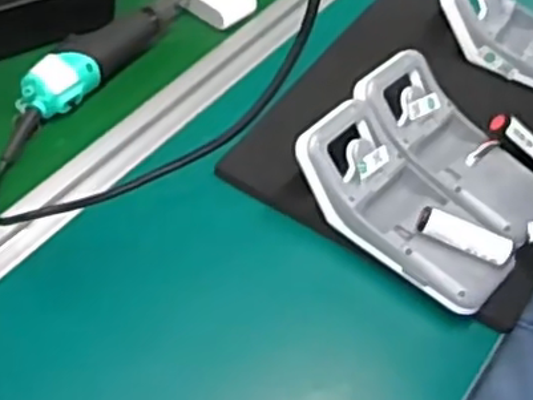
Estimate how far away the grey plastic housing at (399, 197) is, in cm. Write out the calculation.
Edge pixels: (308, 128), (481, 307)
True size ≈ 18.2 cm
Apparent size = √((481 - 308)² + (307 - 128)²) = 249 px
Focal length ≈ 750 px
Depth = focal length × true size / apparent size = 750 × 18.2 / 249 = 54.8 cm
